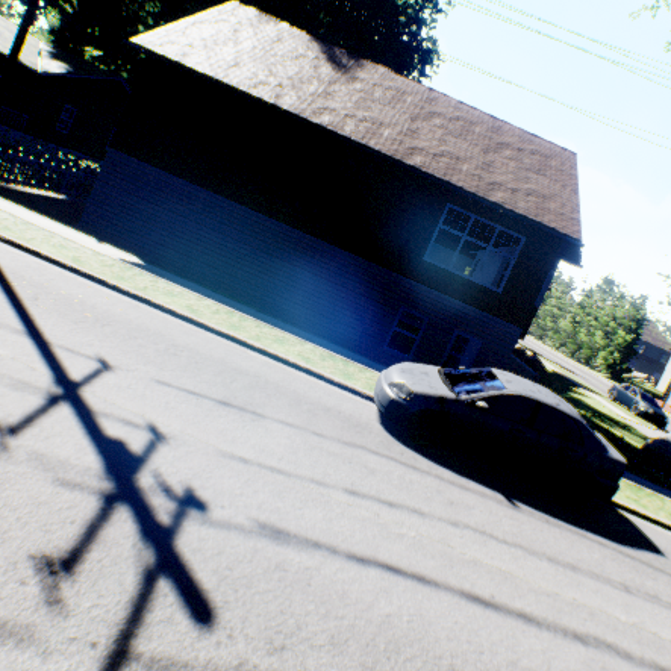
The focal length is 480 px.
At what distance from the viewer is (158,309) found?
34.3 feet

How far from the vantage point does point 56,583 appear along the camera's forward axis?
360cm

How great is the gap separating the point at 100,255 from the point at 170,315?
348 centimetres

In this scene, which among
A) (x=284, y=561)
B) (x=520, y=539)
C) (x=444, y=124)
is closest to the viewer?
(x=284, y=561)

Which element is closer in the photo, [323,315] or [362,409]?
[362,409]

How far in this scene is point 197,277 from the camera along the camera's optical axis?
17016mm

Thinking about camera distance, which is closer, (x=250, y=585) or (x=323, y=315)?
(x=250, y=585)

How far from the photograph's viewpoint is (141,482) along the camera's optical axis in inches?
193

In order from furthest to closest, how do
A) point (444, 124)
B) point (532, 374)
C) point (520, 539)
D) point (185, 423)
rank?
1. point (532, 374)
2. point (444, 124)
3. point (520, 539)
4. point (185, 423)

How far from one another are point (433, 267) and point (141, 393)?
37.6ft

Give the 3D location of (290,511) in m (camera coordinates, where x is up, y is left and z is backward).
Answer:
(-1.80, 0.43, -5.36)

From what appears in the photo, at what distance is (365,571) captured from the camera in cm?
488

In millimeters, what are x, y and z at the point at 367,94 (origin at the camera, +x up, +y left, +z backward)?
(9284, -1269, -17775)

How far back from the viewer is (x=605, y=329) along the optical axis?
2548 inches

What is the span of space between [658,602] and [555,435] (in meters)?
2.85

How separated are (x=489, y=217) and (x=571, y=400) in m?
13.9

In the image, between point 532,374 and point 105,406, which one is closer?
point 105,406

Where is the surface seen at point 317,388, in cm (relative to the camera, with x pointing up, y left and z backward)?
(-98, 29, -963)

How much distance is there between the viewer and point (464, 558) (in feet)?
18.9

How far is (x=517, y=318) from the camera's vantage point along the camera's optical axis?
15.9m

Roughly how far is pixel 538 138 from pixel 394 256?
9544 millimetres

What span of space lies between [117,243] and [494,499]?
14.8 metres

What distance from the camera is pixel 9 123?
2807 centimetres
